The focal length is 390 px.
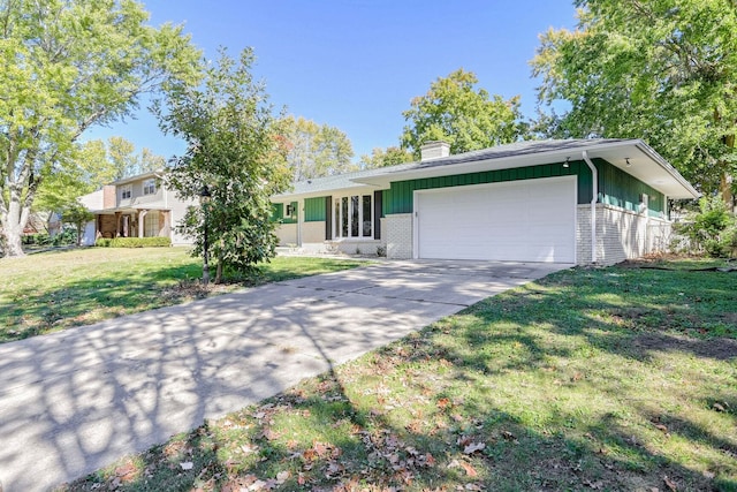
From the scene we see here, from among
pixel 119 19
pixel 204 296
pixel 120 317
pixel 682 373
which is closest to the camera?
pixel 682 373

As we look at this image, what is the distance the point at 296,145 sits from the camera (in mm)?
46688

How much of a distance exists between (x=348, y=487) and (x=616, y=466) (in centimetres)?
136

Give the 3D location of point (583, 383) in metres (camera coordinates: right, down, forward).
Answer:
(1.60, 1.02, 2.91)

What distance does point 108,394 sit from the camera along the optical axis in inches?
120

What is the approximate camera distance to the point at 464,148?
2706 cm

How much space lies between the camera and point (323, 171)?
4894 cm

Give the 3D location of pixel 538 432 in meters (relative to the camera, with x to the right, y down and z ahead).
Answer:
(1.00, 1.09, 2.30)

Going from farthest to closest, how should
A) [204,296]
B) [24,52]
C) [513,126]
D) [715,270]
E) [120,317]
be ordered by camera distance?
1. [513,126]
2. [24,52]
3. [715,270]
4. [204,296]
5. [120,317]

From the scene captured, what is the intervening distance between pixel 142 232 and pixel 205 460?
96.7ft

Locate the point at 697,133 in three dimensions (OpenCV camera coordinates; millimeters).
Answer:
(12760, -4380, 15195)

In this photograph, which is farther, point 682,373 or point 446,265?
point 446,265

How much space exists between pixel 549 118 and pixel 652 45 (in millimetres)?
10766

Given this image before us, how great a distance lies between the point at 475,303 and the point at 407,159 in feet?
91.1

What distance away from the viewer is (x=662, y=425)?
2.31 meters

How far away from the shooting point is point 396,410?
264 centimetres

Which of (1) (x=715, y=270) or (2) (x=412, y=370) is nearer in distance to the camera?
(2) (x=412, y=370)

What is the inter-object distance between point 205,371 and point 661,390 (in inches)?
140

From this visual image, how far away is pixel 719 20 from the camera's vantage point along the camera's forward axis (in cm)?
1284

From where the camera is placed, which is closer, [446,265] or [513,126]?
[446,265]

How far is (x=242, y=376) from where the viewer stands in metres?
3.34

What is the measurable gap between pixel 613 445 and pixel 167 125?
7.92 metres

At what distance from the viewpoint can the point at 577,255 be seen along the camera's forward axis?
9.89 m
